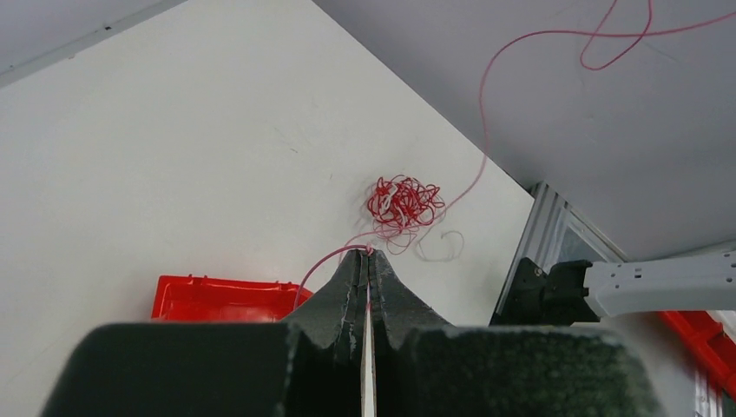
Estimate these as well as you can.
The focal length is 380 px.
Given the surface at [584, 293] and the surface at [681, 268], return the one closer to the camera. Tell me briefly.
I'd say the surface at [681, 268].
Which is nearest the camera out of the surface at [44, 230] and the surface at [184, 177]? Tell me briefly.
The surface at [44, 230], I think.
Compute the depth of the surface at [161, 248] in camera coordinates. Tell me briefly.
About 17.6 inches from the camera.
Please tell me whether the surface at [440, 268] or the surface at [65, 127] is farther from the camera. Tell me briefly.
Farther: the surface at [440, 268]
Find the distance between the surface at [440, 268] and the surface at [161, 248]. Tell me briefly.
Approximately 15.8 inches.
